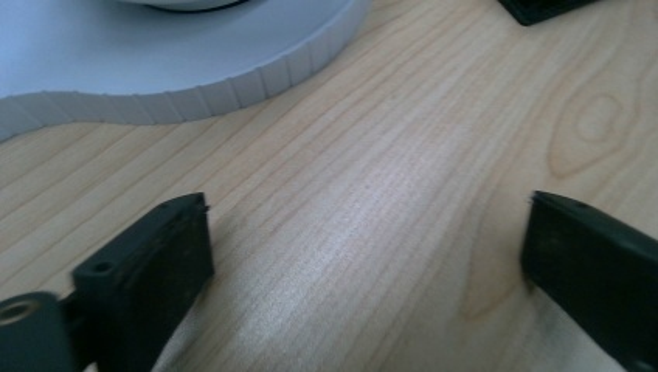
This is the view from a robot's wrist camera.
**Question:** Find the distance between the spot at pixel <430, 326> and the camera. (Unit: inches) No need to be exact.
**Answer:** 4 in

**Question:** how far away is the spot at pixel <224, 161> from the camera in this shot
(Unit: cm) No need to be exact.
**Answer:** 11 cm

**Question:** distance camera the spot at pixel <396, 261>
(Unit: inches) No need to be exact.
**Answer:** 4 in

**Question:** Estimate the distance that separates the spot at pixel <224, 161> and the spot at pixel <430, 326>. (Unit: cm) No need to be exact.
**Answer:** 8 cm

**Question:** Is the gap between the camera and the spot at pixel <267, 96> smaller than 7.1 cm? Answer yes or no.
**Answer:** no

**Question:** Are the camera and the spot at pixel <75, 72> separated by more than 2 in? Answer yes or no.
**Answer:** yes

